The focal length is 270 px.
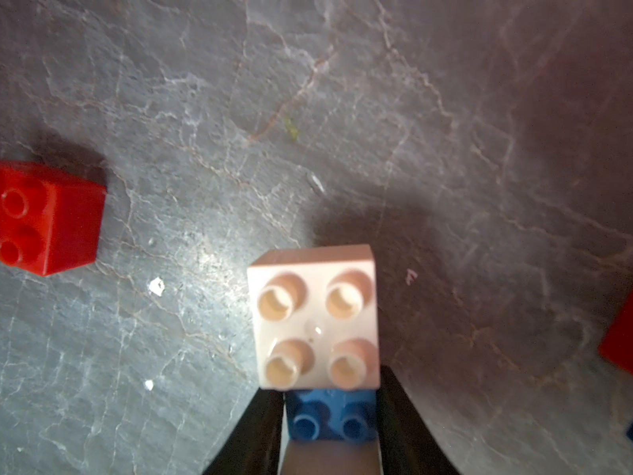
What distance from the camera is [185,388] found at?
0.121 metres

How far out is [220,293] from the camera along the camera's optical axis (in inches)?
4.40

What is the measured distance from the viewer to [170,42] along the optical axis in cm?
9.8

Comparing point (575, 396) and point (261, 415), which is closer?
point (261, 415)

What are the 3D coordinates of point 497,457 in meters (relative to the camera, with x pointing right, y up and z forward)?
(0.074, -0.084, 0.108)

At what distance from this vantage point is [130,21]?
9.9 cm

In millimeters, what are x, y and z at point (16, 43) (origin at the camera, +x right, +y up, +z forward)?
(-116, 70, 106)

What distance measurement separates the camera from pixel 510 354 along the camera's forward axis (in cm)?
10.0

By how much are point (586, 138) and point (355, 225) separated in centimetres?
8.2

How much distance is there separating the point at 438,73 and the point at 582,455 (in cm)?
14.8

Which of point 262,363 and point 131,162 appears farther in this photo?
point 131,162

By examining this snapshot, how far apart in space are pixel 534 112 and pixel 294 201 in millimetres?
88

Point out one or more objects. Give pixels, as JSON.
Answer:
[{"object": "blue brick", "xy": [331, 415]}, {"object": "white brick", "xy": [315, 317]}]

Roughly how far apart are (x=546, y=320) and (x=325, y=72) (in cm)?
11.7

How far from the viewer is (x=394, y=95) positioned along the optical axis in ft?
0.300

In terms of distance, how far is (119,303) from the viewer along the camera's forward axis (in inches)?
4.67

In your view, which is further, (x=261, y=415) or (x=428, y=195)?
(x=428, y=195)

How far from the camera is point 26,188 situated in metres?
0.092
